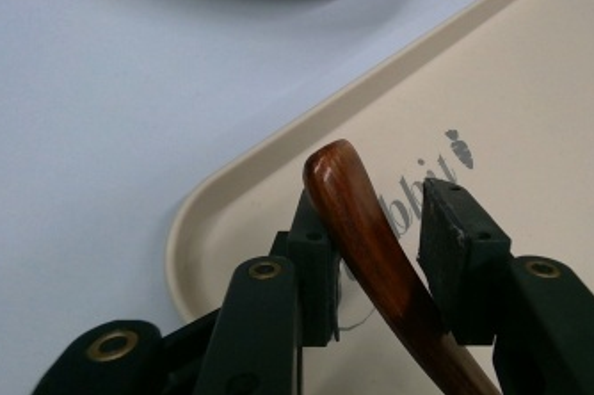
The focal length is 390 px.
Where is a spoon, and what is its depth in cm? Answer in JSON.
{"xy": [379, 257], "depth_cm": 8.3}
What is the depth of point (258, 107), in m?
0.152
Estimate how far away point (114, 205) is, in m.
0.125
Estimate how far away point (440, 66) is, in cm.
17.7
